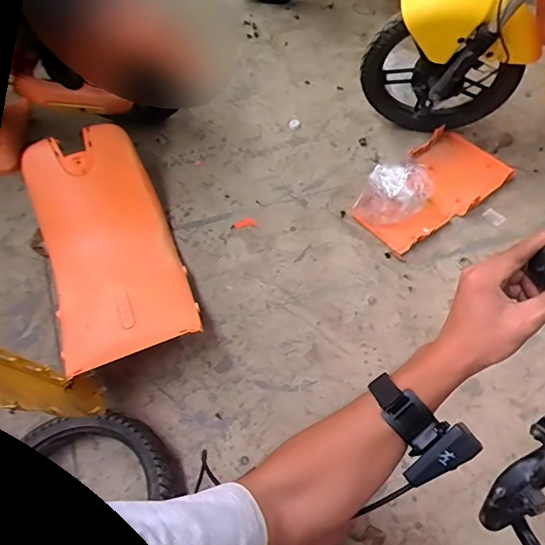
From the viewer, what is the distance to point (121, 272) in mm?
985

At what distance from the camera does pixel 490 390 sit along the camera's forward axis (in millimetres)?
920

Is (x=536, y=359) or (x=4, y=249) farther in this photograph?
(x=4, y=249)

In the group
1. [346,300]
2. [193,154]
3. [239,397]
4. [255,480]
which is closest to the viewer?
[255,480]

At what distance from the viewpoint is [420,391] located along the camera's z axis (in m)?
0.410

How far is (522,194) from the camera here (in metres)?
1.173

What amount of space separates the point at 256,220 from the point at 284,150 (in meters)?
0.235

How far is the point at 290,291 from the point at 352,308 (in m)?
0.144

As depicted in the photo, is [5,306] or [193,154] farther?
[193,154]

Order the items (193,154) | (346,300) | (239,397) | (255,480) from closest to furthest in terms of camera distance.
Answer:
(255,480)
(239,397)
(346,300)
(193,154)

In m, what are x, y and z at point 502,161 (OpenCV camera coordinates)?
(0.600, -0.289, 1.206)

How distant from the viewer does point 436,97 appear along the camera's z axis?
1108 millimetres

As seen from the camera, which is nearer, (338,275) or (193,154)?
(338,275)

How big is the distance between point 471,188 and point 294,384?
2.186 ft

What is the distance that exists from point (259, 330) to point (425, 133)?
2.345 ft

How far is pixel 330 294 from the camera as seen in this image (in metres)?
1.044

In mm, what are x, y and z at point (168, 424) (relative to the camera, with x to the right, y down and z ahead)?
(-204, 299, 906)

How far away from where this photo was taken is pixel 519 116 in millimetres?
1308

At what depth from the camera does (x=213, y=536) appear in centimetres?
33.5

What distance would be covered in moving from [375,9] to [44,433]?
5.035 feet

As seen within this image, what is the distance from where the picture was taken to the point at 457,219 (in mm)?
1115

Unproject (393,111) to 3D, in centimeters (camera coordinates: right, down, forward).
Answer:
(31.4, -41.8, 120.1)

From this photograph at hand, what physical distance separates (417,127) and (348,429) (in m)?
1.025
